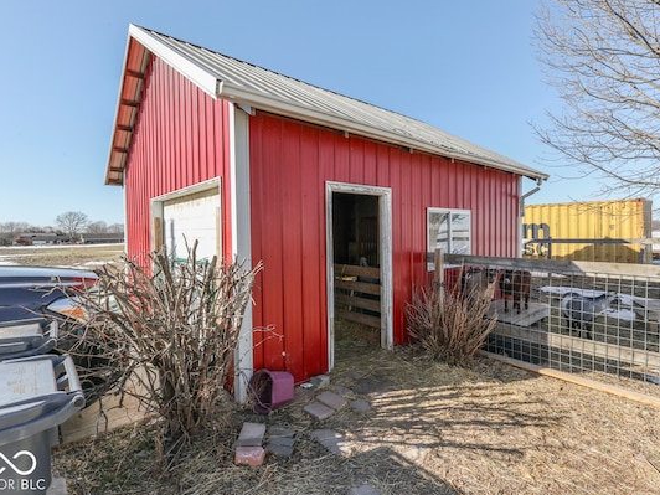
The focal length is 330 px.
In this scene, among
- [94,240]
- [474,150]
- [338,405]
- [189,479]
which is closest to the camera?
[189,479]

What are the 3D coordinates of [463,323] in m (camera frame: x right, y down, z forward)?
(1.67, 0.94, 4.08)

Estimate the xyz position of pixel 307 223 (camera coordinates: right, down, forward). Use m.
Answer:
(-0.25, -0.27, 3.83)

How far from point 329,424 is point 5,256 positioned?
26.9 m

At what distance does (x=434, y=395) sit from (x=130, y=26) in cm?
650

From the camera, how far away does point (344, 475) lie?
2.27 meters

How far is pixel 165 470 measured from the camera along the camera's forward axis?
91.6 inches

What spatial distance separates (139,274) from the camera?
8.48ft

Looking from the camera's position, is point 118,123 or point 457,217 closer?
point 457,217

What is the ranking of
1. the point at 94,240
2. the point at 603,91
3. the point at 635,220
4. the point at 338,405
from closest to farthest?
the point at 338,405
the point at 603,91
the point at 635,220
the point at 94,240

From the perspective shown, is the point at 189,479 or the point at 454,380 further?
the point at 454,380

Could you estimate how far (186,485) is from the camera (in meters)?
2.24

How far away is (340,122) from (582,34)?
402 cm

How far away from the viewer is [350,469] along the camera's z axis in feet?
7.63

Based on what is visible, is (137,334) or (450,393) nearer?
(137,334)

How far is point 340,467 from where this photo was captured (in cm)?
236

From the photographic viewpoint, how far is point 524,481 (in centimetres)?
211

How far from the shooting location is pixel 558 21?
469 cm

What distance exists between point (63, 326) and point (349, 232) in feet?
18.3

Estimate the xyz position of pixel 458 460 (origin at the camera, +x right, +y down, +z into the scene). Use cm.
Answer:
(92, 151, 234)

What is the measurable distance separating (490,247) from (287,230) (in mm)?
4455

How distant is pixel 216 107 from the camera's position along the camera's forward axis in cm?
364

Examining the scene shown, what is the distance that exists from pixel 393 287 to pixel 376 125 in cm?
222
